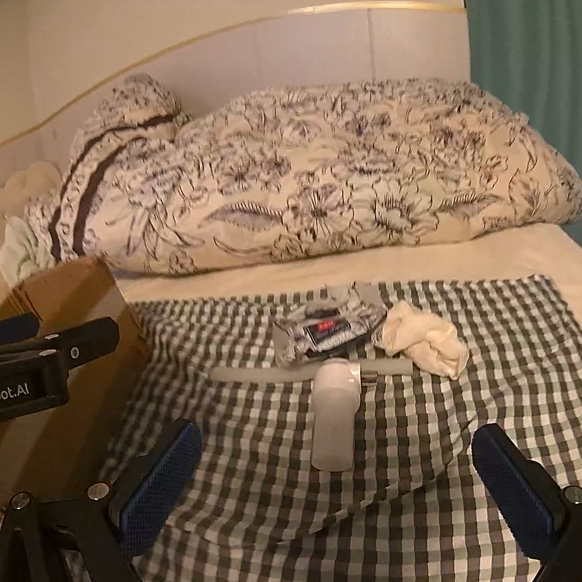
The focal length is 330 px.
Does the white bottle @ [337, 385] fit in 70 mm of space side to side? yes
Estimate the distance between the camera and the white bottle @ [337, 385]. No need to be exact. 280 mm
